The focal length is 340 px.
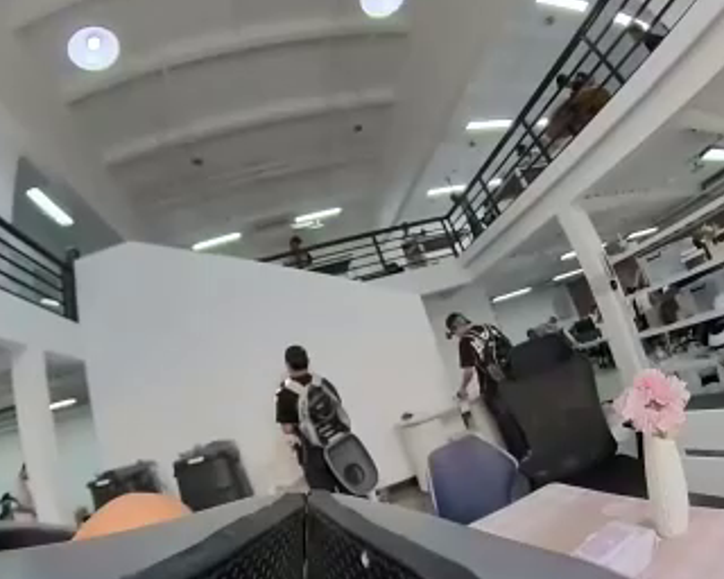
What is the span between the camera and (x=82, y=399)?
3.33 meters

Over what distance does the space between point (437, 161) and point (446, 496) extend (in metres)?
5.97

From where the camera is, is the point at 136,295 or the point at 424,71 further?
the point at 424,71

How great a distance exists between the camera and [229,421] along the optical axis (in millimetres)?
3003

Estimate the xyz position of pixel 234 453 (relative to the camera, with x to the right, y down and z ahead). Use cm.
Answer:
(-107.3, 141.1, 258.4)

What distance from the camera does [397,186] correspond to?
22.882ft

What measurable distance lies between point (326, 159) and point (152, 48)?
337.5 centimetres

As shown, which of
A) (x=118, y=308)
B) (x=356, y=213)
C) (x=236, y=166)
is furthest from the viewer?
(x=356, y=213)

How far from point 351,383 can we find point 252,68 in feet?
14.73

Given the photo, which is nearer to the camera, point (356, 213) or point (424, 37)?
point (424, 37)

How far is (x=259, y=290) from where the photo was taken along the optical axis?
11.688 feet

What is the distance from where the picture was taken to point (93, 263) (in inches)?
128.96

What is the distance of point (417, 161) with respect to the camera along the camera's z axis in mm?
6492

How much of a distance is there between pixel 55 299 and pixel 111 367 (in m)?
1.09

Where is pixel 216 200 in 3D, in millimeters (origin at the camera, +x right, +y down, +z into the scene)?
(-2646, -1714, 5914)

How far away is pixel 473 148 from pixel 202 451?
6.30m

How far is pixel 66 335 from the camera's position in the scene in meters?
2.81

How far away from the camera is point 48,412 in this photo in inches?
85.83

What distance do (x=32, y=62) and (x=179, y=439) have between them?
4977 millimetres

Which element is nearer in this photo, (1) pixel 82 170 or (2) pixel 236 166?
(1) pixel 82 170

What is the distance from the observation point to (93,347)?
2948mm

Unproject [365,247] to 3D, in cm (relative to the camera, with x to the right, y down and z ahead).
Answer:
(6.5, -70.6, 581.3)

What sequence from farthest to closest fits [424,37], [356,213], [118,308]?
[356,213]
[424,37]
[118,308]
